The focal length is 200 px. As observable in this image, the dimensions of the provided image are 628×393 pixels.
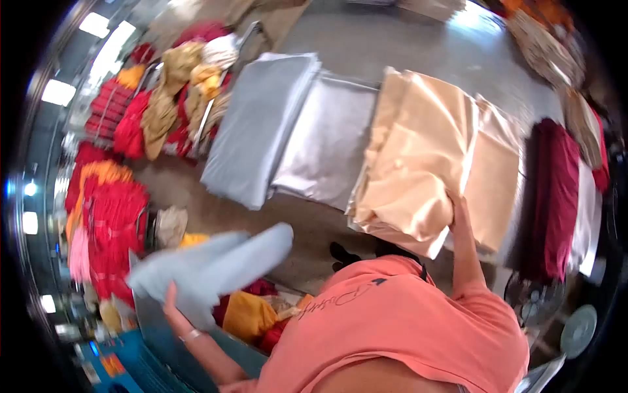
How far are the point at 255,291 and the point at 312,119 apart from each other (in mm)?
1007

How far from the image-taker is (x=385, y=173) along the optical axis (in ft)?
1.638

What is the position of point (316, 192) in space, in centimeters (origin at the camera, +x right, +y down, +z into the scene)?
(-1.9, -2.4, 62.1)

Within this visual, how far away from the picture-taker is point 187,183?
1.501 metres

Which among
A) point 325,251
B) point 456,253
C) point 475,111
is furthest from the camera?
point 325,251

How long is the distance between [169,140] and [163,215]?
0.666m

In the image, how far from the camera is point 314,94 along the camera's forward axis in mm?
621

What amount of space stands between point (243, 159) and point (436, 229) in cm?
59.5

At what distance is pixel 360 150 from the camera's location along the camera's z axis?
595 millimetres

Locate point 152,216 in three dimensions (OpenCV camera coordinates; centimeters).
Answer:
(-164.8, 15.7, 143.1)

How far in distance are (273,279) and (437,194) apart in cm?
114.3

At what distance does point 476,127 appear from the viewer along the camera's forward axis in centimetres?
46.8

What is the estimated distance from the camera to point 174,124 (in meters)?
1.245

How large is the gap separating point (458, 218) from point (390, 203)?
0.576 feet

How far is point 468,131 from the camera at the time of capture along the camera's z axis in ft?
1.532

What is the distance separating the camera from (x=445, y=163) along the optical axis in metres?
0.438

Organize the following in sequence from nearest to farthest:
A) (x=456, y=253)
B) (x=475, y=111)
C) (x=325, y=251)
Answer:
(x=456, y=253)
(x=475, y=111)
(x=325, y=251)

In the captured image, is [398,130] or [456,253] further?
[398,130]

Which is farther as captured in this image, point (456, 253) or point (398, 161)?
point (398, 161)

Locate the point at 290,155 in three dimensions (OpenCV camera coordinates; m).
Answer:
(-0.100, -0.139, 0.608)

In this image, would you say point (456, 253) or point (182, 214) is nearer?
point (456, 253)

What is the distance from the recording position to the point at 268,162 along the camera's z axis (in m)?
0.598

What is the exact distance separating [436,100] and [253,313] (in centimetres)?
132.5
